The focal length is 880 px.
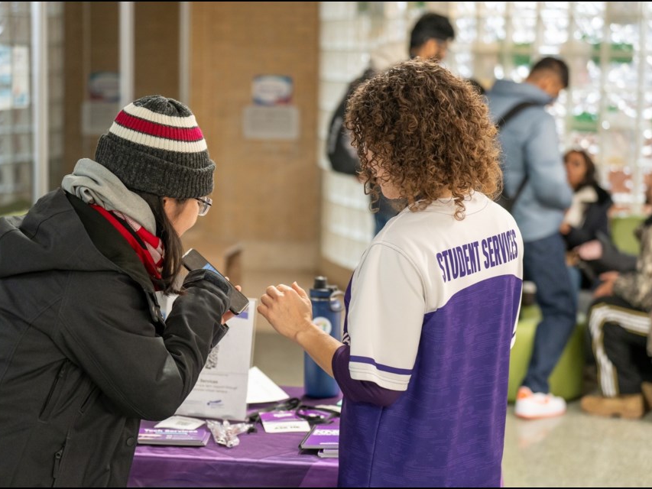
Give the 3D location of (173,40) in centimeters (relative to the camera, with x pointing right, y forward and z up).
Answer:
(-142, 824, 190)

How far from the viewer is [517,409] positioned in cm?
456

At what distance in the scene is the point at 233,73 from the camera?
8501 mm

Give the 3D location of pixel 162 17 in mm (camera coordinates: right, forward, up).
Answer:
(-1491, 8062, 2067)

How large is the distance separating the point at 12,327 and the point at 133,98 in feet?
18.9

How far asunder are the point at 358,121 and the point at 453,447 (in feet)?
2.12

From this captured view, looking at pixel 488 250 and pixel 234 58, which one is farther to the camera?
pixel 234 58

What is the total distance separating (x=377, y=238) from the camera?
64.5 inches

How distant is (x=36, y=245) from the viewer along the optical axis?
5.10 feet

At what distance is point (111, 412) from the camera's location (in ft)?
5.34

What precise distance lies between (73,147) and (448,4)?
2.89m

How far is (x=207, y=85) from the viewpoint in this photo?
8.53m

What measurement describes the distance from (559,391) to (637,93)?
8.24 ft

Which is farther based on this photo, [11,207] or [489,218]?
[11,207]

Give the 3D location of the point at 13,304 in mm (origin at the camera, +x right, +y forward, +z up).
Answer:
(-553, 1566, -106)

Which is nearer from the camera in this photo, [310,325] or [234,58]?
[310,325]

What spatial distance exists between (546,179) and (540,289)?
0.61 meters

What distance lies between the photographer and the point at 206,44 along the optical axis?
27.8ft

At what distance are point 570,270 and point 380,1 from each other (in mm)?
2672

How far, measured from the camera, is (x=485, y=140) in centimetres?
170

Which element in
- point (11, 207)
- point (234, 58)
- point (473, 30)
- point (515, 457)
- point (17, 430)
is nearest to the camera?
point (17, 430)

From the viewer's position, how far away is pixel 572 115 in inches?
252

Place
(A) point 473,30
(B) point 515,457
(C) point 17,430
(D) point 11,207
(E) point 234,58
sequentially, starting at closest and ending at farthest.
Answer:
1. (C) point 17,430
2. (B) point 515,457
3. (D) point 11,207
4. (A) point 473,30
5. (E) point 234,58
